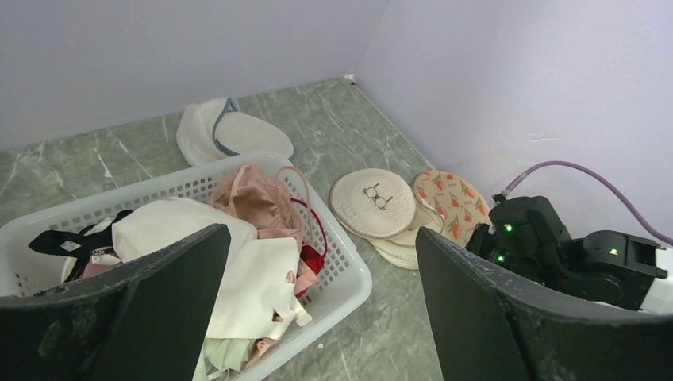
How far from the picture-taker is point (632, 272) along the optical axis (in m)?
0.348

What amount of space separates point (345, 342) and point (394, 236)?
19.9cm

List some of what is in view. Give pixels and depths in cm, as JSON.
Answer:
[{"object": "bag", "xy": [450, 199], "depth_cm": 74.0}]

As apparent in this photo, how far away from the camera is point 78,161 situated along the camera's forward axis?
1.675 feet

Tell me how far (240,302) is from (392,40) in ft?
2.362

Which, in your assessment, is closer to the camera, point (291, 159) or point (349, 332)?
point (349, 332)

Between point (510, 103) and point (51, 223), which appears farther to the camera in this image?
point (510, 103)

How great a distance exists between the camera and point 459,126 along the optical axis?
79.3cm

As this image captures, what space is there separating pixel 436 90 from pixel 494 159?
0.208 meters

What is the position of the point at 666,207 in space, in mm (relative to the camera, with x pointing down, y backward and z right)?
(25, -579, 565)

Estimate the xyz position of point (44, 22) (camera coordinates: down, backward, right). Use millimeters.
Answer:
(-203, -406, -349)

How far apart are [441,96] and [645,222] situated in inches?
17.95

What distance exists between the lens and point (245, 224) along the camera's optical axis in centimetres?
44.8

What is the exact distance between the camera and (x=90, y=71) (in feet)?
1.584

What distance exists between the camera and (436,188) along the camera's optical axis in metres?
0.735

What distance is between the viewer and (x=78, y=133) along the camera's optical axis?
1.760ft

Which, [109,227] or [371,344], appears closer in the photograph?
[109,227]

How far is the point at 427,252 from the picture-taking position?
13.1 cm
